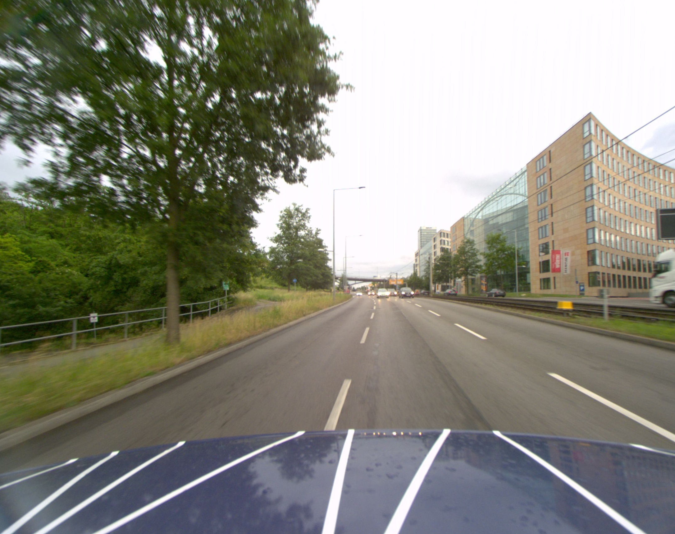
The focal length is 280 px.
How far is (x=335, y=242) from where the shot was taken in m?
28.3

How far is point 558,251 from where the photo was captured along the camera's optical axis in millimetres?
46793

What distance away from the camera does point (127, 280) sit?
21.6 m

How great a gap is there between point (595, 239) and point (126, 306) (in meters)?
60.1

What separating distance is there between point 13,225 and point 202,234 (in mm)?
66891

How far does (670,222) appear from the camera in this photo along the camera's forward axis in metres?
20.9

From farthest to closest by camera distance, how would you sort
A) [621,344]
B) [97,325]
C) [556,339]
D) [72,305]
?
1. [97,325]
2. [72,305]
3. [556,339]
4. [621,344]

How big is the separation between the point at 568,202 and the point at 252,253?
54449 mm

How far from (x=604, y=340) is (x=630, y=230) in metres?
65.2

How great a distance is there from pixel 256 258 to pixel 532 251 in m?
59.7

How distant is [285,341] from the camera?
905 centimetres

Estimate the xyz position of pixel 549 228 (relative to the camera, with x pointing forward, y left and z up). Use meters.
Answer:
(52.70, -40.74, 7.20)

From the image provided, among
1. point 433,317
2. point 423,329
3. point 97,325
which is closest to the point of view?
point 423,329

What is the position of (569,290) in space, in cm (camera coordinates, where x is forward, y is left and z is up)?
(4699, -4047, -407)

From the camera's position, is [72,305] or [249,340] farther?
[72,305]

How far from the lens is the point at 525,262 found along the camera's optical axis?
49.9m

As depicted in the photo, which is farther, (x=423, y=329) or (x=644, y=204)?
(x=644, y=204)

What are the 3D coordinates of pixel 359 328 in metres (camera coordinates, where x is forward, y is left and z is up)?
(11.03, -0.88, -2.45)

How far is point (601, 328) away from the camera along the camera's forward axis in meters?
7.63

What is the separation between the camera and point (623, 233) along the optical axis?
48799mm

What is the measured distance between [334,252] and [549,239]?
4797 cm

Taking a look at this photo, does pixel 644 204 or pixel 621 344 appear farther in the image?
pixel 644 204

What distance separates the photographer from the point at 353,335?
31.0ft
